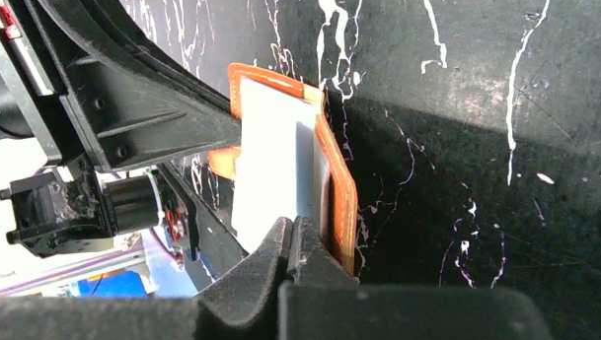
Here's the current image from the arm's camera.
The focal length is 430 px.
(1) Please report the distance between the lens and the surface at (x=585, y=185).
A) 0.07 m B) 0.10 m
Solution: B
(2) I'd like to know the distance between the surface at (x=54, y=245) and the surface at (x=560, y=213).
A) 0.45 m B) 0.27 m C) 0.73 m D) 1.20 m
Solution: A
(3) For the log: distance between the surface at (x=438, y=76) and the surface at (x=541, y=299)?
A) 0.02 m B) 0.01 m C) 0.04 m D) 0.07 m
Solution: D
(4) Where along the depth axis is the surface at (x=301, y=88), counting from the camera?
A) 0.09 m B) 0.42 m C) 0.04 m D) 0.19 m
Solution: D
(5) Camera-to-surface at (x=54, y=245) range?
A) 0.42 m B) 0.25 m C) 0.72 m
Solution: A
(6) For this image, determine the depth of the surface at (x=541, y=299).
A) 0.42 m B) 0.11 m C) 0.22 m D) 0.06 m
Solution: B
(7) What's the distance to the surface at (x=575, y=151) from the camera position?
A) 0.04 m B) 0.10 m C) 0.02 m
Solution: B
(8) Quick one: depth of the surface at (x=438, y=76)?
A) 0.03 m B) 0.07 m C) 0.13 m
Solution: C
